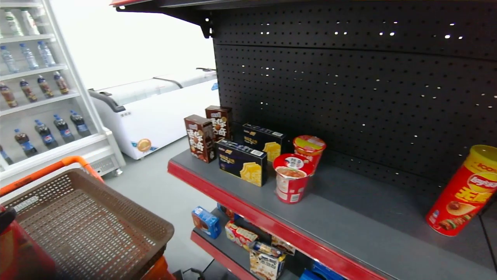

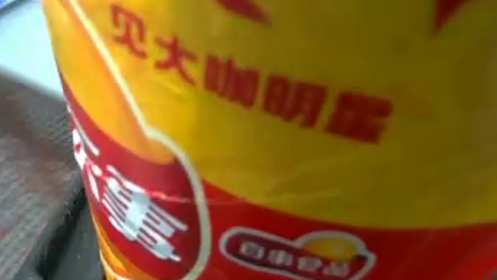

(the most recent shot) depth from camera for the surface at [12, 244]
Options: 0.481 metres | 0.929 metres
0.481 metres
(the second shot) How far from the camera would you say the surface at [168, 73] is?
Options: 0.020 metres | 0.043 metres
0.043 metres
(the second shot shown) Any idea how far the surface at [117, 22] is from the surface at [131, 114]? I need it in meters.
0.009 metres
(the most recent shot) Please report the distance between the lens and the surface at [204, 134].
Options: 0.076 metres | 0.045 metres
0.045 metres
